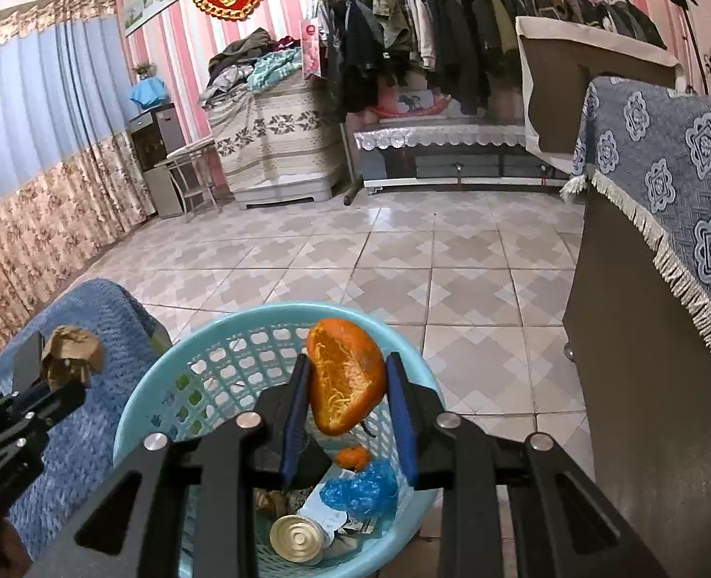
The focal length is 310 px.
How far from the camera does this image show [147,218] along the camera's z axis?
2.588m

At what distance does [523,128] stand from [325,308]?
1.783 meters

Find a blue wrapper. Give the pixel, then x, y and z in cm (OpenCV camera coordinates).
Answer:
[359,491], at (0.5, 22.5, 29.8)

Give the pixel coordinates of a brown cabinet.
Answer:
[652,404]

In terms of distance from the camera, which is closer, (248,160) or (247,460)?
(247,460)

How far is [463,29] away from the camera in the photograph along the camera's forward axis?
1.085 metres

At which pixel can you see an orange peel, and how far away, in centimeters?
(346, 378), 10.2 centimeters

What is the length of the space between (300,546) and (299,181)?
1.908 metres

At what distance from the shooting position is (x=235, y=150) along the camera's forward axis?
6.008 feet

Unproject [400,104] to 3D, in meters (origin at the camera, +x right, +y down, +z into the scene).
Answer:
(0.315, -1.243, 1.848)

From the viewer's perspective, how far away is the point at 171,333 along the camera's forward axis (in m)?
1.114

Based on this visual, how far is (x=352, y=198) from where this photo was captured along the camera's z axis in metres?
1.897

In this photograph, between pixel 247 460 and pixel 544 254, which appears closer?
pixel 247 460

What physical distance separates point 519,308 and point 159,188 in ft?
9.575

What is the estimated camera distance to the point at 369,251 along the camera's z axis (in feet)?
4.456

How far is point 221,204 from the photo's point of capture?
2.397m

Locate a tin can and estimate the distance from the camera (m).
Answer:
(297, 539), 0.270 m

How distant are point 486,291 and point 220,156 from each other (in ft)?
6.216

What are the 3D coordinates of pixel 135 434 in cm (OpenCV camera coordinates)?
(-17.9, 12.2, 19.1)

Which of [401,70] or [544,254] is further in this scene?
[401,70]

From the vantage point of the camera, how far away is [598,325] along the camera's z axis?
0.517 meters
